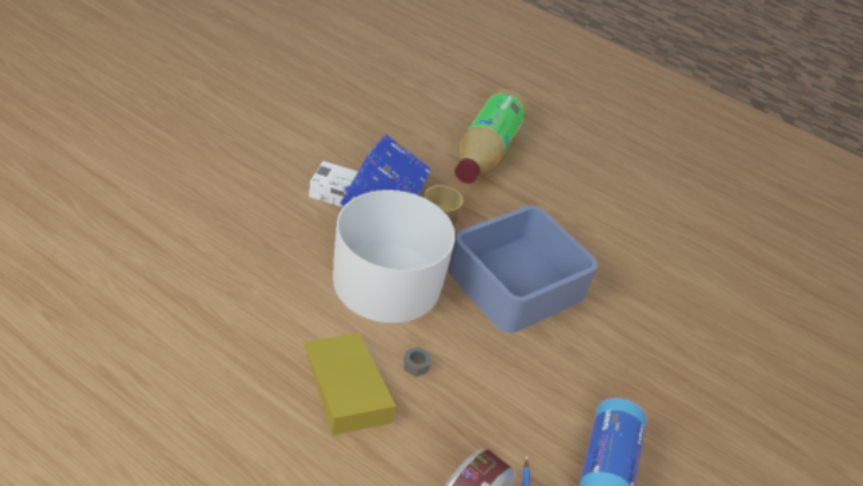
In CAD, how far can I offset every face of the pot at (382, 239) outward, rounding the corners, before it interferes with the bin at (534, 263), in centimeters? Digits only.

1.3

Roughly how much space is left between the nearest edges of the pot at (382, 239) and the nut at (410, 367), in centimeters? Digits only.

4.5

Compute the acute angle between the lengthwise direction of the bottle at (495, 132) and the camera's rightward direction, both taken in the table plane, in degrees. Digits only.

68

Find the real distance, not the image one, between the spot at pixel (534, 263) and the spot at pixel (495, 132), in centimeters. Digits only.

19.6

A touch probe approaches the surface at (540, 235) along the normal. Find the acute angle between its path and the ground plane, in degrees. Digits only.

0

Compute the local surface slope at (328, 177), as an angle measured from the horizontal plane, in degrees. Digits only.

0

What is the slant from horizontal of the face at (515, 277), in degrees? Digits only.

0

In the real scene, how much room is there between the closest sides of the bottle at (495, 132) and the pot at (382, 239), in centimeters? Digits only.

13.6

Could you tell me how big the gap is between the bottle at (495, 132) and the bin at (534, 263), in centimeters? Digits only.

9.0

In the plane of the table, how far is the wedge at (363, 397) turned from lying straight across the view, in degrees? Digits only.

71

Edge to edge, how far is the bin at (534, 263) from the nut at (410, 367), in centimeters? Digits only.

9.5

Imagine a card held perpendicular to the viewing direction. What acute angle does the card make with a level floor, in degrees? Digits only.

48

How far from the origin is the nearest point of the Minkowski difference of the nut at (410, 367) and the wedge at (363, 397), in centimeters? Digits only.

3.1

